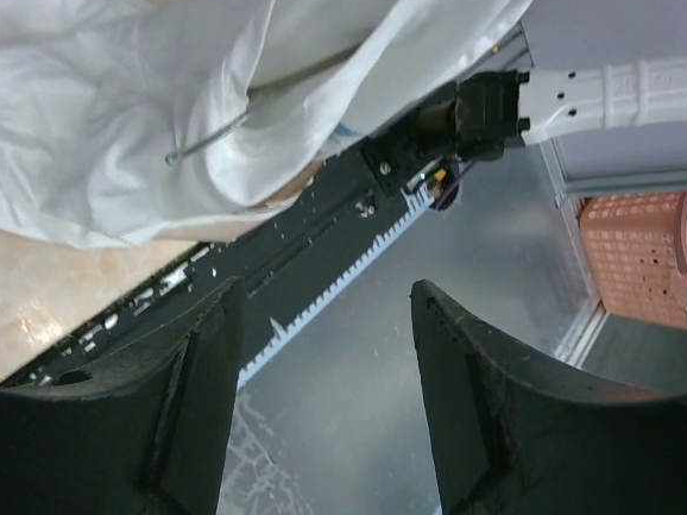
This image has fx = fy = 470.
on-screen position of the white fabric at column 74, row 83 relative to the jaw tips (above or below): above
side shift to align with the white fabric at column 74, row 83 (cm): 17.6 left
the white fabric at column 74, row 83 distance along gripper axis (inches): 7.8
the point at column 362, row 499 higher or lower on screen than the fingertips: lower
